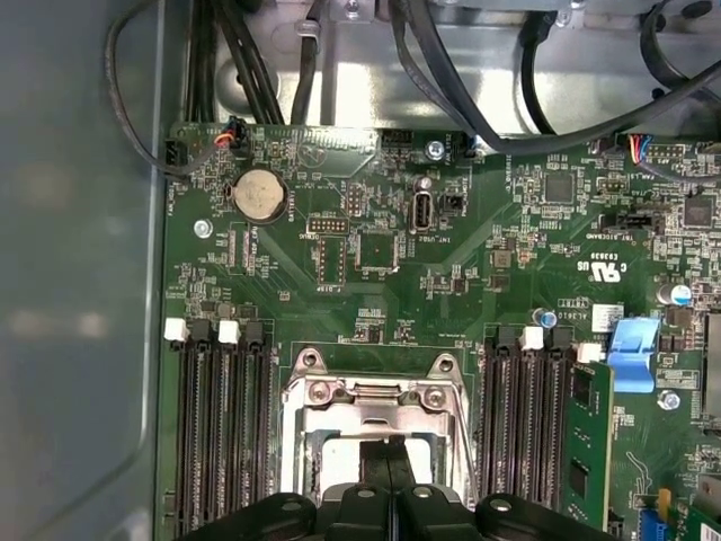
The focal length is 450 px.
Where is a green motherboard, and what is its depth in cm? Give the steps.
Location: (386, 250)
Endpoints: (166, 333), (705, 333)
Size in pixels = 705 − 166 = 539 px
Actual size ≈ 21.6 cm
Depth = focal length × actual size ÷ size in pixels = 450 × 21.6 ÷ 539 = 18.0 cm
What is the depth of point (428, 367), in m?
0.184
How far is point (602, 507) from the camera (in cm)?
15.1
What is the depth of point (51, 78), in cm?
12.1
